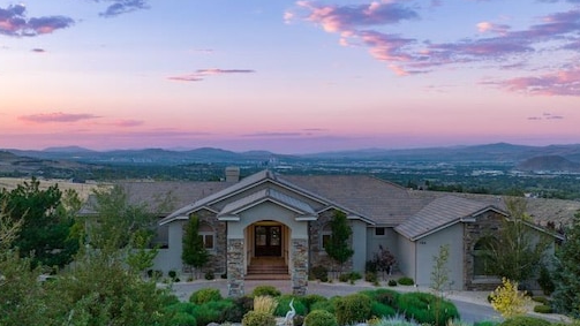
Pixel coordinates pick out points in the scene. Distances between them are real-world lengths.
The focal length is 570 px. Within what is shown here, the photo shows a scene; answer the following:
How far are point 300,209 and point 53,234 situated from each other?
11.0m

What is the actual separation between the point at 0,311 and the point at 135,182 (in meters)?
27.8

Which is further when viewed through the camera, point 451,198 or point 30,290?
point 451,198

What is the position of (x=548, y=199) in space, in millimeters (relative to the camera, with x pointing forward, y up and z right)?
(50239, -3239, 22592)

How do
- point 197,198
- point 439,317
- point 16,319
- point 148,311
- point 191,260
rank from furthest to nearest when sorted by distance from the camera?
point 197,198, point 191,260, point 439,317, point 148,311, point 16,319

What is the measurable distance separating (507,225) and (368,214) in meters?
7.88

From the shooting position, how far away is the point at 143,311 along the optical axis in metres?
11.9

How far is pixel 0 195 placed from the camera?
24.2 metres

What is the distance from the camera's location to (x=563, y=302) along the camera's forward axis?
72.6ft

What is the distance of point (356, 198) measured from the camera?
33.3 m

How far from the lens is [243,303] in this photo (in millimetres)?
18284

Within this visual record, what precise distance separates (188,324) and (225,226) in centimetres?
1258

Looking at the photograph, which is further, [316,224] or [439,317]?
[316,224]

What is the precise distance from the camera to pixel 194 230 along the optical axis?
2832 centimetres

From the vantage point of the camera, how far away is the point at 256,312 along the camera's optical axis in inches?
600

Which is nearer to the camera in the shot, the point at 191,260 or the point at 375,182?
the point at 191,260

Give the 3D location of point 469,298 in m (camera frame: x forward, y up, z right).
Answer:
(25.12, -5.98, 7.89)

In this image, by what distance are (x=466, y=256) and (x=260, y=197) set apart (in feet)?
32.9

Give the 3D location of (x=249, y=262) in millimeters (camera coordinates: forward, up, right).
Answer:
(31129, -5427, -2208)

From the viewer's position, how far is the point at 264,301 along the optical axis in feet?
56.5

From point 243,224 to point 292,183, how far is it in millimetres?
7765

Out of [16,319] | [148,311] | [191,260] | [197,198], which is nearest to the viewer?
[16,319]

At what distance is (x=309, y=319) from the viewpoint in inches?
626
